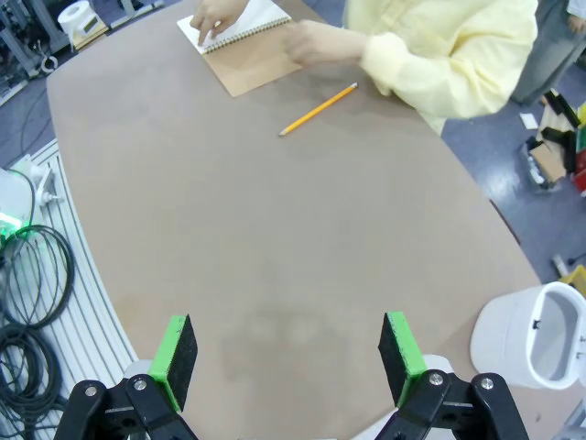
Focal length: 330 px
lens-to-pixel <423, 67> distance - 0.458 metres
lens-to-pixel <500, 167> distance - 1.593 metres
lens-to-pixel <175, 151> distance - 0.501 metres
